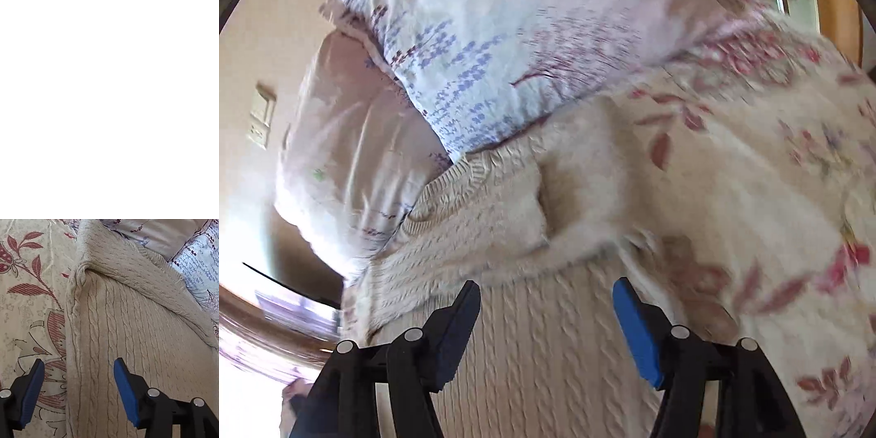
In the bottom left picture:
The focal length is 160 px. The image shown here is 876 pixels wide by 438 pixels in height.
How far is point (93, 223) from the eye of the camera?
0.243m

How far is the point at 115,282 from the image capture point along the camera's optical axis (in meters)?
0.224

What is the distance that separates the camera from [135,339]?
0.200m

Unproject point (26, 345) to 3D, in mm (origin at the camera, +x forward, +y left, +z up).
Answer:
(123, 70, -15)

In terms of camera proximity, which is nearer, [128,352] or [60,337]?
[60,337]

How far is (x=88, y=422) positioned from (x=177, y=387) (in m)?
0.156

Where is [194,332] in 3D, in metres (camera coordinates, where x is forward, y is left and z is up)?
(0.361, -0.211, -0.012)

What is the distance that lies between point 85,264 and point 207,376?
0.354 meters

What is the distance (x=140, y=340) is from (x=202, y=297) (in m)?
0.415

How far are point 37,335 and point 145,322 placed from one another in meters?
0.153

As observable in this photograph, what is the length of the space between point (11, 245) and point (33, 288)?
0.234 feet

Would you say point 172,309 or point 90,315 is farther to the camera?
point 172,309

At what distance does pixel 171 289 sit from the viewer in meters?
0.331

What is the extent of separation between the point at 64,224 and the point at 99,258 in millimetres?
105

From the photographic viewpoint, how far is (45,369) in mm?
127

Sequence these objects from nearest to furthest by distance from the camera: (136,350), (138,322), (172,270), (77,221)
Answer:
(136,350) → (138,322) → (77,221) → (172,270)

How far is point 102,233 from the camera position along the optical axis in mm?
256

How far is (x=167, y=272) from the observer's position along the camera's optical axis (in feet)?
1.343

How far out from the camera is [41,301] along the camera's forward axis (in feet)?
0.491

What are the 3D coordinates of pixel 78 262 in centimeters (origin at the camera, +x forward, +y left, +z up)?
(17.7, 3.5, 7.9)

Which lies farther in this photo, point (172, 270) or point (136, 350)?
point (172, 270)

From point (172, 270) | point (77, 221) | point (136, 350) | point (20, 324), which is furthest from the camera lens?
point (172, 270)

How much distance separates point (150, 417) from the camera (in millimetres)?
68
